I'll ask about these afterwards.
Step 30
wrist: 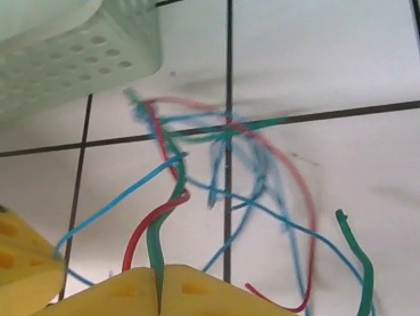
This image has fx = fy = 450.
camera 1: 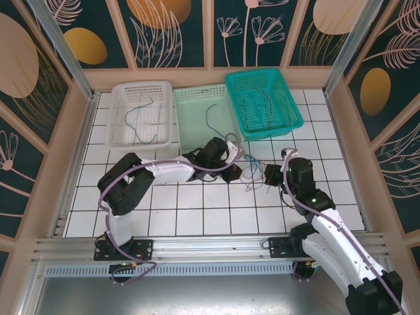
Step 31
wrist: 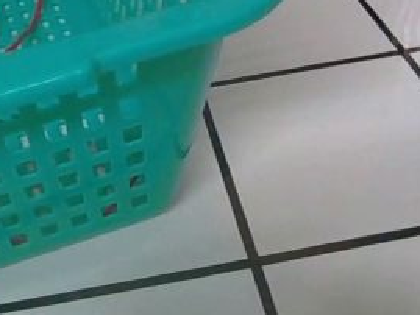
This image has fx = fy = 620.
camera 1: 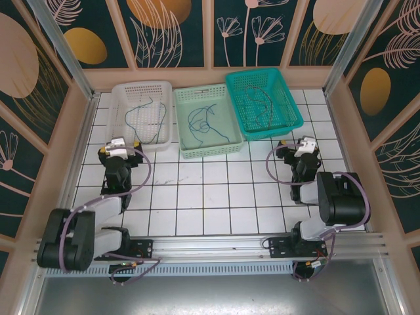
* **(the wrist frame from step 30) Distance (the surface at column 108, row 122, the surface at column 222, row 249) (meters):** 0.113
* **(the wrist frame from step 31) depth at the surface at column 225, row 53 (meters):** 0.306
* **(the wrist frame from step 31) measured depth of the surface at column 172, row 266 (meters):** 0.219
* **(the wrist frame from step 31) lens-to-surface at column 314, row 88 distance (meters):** 0.284
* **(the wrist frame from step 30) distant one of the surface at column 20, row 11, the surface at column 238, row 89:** surface at column 20, row 11
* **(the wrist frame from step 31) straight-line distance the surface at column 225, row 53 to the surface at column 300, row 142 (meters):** 0.071
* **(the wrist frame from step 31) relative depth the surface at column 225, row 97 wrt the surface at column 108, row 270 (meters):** 0.064
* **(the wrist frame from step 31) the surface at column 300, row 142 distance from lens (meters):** 0.260
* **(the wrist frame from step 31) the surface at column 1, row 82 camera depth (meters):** 0.128
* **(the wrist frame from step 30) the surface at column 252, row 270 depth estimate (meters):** 0.225
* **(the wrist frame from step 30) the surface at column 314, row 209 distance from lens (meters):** 0.225
